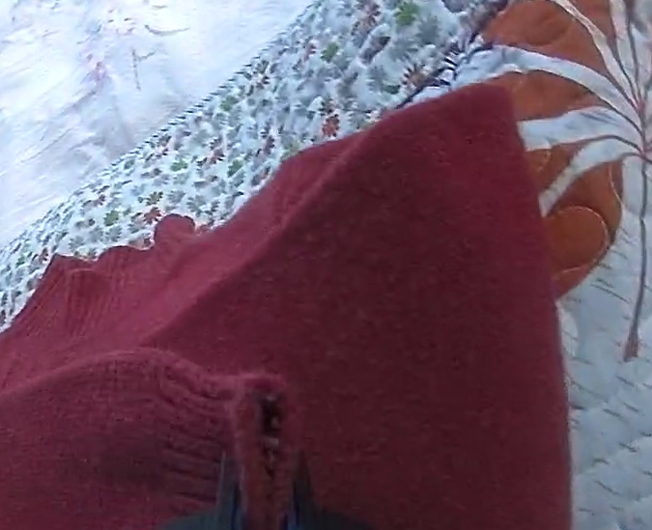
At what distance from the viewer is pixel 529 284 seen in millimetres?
141

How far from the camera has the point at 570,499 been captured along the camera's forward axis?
0.135 m

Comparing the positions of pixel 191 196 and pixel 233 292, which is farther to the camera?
pixel 191 196

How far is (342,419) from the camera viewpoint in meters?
0.133

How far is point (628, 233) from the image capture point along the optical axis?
0.499ft

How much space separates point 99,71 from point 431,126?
0.701m

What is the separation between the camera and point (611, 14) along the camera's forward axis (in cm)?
17.0

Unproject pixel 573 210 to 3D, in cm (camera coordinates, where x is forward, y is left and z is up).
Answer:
(15.6, -6.9, 1.6)

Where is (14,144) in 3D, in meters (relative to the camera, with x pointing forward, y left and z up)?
(0.863, 0.501, 0.209)

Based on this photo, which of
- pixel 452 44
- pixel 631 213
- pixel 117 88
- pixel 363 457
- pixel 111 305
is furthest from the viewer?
pixel 117 88

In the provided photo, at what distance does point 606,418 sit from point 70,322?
283mm

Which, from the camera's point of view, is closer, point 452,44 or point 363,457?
point 363,457

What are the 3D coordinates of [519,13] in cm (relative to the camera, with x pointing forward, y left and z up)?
(19.4, -7.1, 9.2)

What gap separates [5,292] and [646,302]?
43.4 centimetres

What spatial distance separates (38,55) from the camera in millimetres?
881

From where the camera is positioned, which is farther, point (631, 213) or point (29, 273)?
point (29, 273)

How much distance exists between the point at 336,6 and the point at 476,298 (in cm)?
24.0

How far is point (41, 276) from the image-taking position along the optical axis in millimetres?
374

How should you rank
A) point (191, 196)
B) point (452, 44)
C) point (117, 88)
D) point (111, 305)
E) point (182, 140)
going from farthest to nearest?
point (117, 88)
point (182, 140)
point (191, 196)
point (111, 305)
point (452, 44)

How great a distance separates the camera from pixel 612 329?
14.6cm

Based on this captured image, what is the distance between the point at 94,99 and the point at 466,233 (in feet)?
2.325

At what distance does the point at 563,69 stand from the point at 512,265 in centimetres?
7.5

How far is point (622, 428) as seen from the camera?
14.1 centimetres
